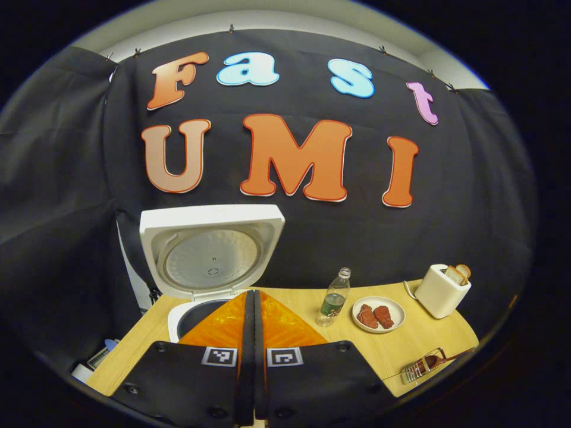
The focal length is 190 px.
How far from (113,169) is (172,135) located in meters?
0.364

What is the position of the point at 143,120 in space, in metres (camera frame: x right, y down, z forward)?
(-0.544, -0.442, 0.516)

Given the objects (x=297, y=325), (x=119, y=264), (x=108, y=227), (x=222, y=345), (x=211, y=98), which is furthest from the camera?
(x=119, y=264)

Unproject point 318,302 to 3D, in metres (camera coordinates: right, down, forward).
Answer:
(0.133, 0.361, 0.617)

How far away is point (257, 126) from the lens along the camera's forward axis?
535mm

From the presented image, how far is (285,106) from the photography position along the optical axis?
52.9 cm

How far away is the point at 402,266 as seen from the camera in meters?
0.708

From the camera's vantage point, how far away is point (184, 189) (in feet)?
1.994

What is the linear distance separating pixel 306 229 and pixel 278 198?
0.150 metres

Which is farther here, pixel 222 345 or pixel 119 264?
pixel 119 264

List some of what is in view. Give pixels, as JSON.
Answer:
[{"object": "rice cooker", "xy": [203, 297]}, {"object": "worktop", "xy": [405, 351]}, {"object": "clear bottle", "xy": [334, 297]}, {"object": "white toaster", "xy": [442, 290]}]

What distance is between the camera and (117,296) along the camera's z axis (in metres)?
0.619

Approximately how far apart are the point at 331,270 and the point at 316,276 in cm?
6.4

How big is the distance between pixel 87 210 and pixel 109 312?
632mm

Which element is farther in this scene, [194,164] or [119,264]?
[119,264]

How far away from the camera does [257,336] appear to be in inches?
3.05

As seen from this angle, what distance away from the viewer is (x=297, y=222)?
62.4 cm

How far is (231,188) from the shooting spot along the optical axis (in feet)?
1.962
